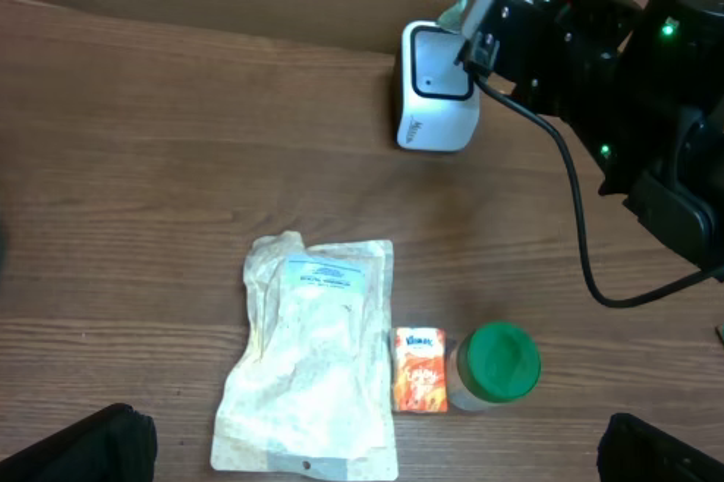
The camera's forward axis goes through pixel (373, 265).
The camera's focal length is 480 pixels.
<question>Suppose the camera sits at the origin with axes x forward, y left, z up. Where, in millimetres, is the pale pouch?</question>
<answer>(403, 58, -133)</answer>
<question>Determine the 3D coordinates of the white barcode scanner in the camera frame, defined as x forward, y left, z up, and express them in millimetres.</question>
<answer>(523, -68, 196)</answer>
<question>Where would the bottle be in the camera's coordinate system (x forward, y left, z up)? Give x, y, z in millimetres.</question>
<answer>(392, -99, -82)</answer>
